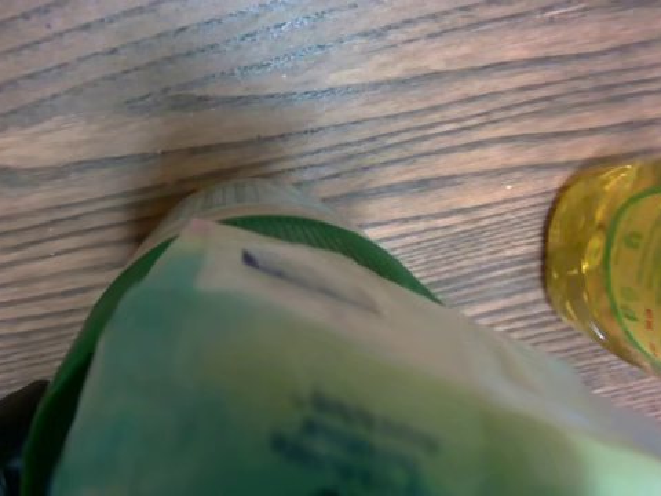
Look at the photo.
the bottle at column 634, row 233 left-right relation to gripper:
Right
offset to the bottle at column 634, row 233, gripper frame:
Right 9.3 cm, then up 2.5 cm, then forward 3.6 cm
